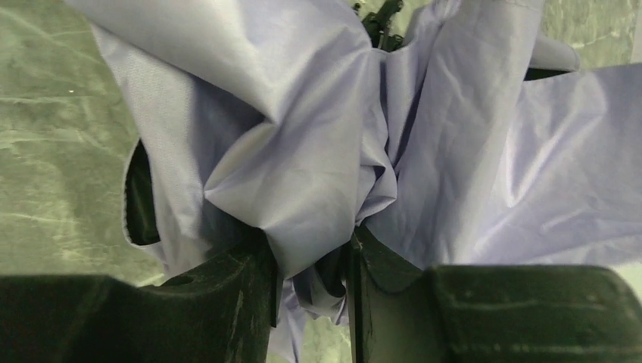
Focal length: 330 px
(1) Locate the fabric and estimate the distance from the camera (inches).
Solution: x=303, y=219, 3.7 inches
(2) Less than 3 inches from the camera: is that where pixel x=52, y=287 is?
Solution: Yes.
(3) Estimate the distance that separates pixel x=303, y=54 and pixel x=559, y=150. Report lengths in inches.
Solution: 4.6 inches.
